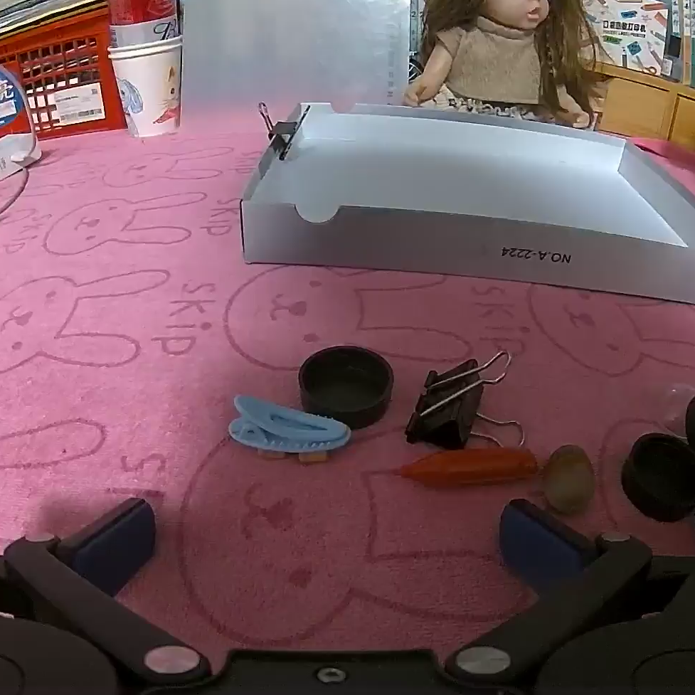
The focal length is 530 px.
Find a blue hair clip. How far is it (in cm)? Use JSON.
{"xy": [287, 429], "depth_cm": 17.2}
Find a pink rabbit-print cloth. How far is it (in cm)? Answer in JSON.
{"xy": [48, 356], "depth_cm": 21.5}
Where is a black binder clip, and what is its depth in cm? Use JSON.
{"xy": [450, 402], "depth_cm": 17.9}
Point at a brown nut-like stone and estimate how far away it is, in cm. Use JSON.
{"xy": [571, 477], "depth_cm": 15.3}
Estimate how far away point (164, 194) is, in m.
0.345
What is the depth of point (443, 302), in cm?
24.4
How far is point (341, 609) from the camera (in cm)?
13.8
